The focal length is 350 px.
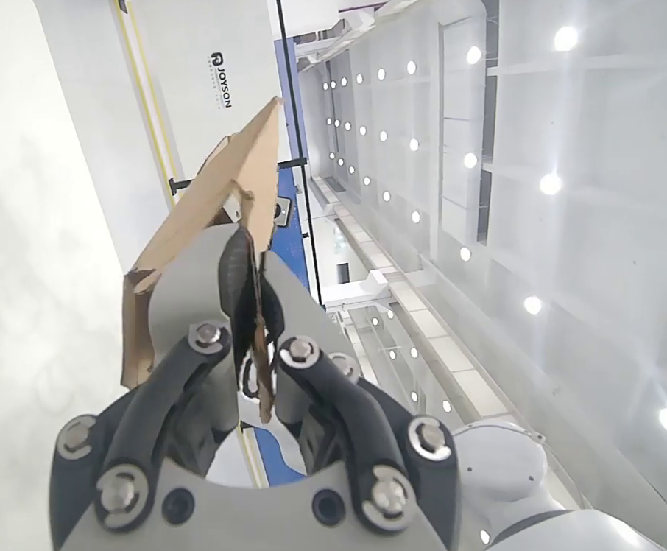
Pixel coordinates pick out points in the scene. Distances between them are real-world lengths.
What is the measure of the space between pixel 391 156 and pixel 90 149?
652.5 cm

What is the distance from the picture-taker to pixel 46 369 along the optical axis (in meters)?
0.333

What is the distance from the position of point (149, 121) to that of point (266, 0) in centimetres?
126.7

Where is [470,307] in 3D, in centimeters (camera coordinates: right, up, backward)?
(220.0, -51.6, -632.7)

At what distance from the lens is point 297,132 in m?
2.940

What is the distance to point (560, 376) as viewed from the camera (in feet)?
16.778

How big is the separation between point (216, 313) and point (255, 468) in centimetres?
430.7

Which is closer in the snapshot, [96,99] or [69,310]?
[69,310]

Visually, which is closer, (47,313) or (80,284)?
(47,313)

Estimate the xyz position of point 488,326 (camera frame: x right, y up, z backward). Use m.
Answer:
(2.369, -0.786, -6.044)

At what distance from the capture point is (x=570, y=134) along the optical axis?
4.374 metres

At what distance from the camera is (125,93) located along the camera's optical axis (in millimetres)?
2124

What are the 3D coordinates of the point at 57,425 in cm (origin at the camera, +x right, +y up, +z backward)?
(-30.4, -17.1, -34.0)

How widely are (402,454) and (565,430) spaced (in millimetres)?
6209

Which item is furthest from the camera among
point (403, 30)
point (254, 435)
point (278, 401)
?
point (403, 30)

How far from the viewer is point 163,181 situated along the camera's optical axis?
2700 mm

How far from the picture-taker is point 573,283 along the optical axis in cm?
476.0

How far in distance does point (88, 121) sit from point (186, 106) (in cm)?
118.0

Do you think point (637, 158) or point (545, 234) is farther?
point (545, 234)

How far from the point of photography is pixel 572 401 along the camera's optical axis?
5.029m

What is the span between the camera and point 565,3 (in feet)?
13.146

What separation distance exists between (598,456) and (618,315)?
1.809 meters

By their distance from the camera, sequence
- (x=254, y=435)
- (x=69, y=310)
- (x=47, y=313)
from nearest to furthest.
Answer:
(x=47, y=313), (x=69, y=310), (x=254, y=435)
